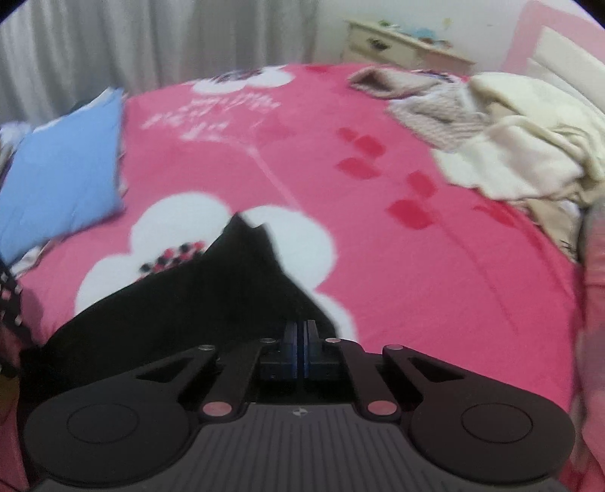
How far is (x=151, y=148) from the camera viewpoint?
31.3 centimetres

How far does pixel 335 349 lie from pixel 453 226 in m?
0.252

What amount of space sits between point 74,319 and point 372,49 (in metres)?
1.436

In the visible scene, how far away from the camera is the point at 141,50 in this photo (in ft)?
2.827

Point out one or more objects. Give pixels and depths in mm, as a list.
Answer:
- nightstand (400,45): 890 mm
- blue pillow (64,181): 248 mm
- black garment (188,295): 194 mm

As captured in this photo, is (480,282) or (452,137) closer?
(480,282)

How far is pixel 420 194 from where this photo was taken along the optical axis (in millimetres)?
308

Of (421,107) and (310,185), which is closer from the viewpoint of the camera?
(310,185)

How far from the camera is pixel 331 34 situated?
1.165m

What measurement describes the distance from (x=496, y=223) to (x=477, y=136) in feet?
0.533

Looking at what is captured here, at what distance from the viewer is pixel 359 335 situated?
199mm

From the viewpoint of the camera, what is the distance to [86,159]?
26.4cm

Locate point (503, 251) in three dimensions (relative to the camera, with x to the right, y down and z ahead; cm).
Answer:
(23.3, -0.7, 26.3)

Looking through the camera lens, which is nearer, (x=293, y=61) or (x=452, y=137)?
(x=452, y=137)

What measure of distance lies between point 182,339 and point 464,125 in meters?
0.494

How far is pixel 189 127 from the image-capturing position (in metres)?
0.346

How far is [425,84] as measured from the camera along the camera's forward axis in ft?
1.626

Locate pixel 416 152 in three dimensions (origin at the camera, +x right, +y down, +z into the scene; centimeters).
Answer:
(16.9, -15.4, 36.8)
